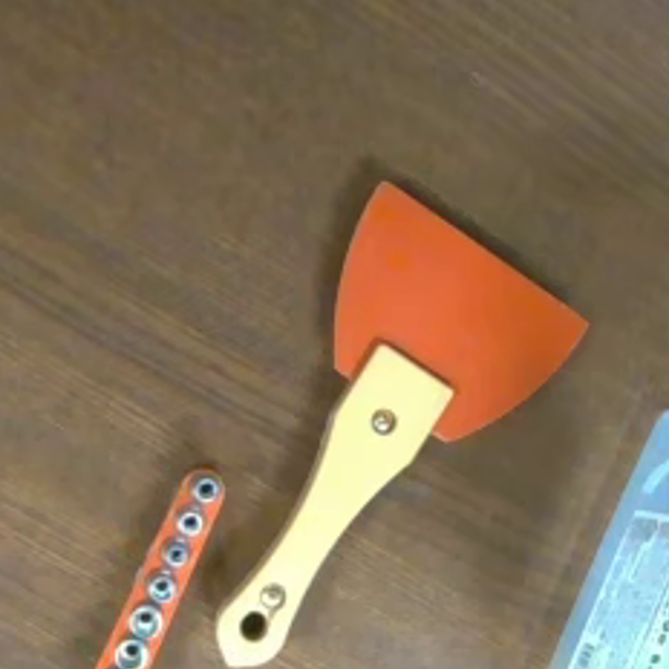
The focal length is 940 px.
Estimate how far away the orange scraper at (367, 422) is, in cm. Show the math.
Actual size ≈ 17.4 cm
Opposite edges: (220, 634), (488, 251)
Apparent size = √((488 − 220)² + (634 − 251)²) = 467 px
Depth = focal length × actual size / apparent size = 940 × 17.4 / 467 = 35.0 cm
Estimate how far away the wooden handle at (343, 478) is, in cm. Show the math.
Actual size ≈ 12.8 cm
Opposite edges: (224, 658), (418, 367)
Apparent size = √((418 − 224)² + (658 − 367)²) = 350 px
Depth = focal length × actual size / apparent size = 940 × 12.8 / 350 = 34.4 cm
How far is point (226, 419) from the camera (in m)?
0.356
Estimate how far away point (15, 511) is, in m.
0.343
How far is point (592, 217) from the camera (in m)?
0.382
